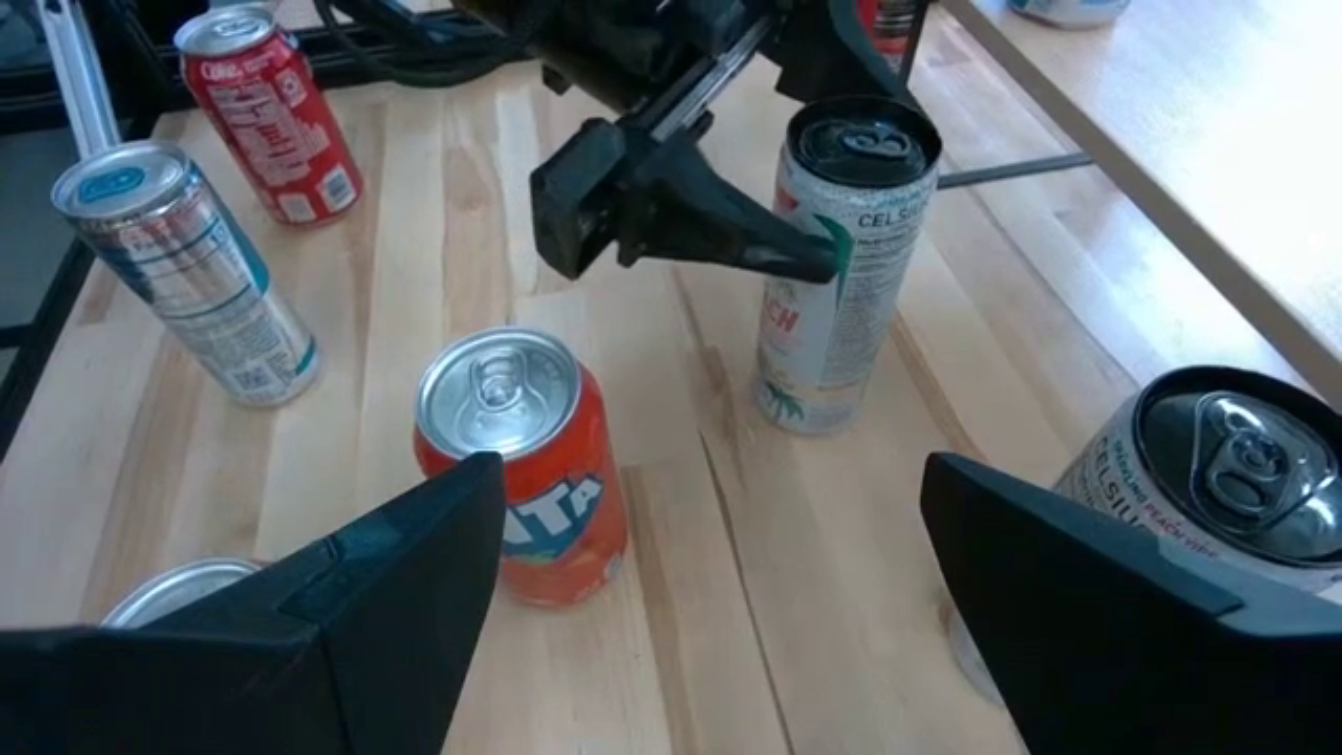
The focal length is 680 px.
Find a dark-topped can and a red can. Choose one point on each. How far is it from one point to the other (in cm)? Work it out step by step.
Dark-topped can: pixel (860, 156), depth ≈ 23.6 cm
Red can: pixel (244, 63), depth ≈ 37.4 cm
Difference in the image plane ≈ 31.7 cm
Depth difference = 37.4 − 23.6 = 13.8 cm
Distance = √(difference in the image plane² + depth difference²) = √(31.7² + 13.8²) = 34.6 cm
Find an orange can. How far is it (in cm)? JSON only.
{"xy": [510, 401], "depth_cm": 21.9}
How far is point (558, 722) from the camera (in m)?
0.271
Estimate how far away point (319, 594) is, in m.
0.062
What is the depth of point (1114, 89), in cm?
27.0
